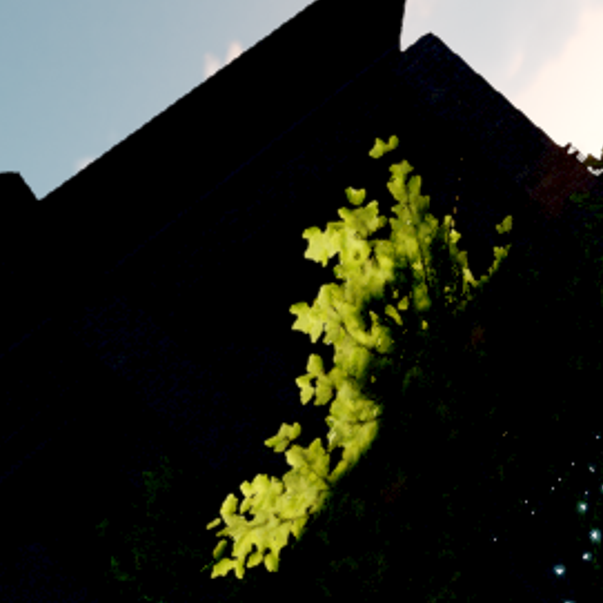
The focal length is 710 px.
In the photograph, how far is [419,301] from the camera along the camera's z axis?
4.01 meters

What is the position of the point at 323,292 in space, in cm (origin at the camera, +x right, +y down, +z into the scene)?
(13, -3, 364)

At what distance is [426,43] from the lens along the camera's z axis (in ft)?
31.7

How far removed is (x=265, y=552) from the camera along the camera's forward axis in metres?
3.83

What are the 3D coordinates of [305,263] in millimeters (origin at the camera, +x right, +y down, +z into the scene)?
(112, -406, 8828)

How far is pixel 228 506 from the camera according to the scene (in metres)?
3.34

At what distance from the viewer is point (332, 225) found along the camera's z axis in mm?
3659

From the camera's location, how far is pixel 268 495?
346 centimetres

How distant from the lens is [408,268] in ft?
13.0

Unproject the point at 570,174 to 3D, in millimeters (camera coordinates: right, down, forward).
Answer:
(3440, -1602, 8892)

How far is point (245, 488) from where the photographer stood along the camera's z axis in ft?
11.1

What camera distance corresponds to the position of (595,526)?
17.6 ft
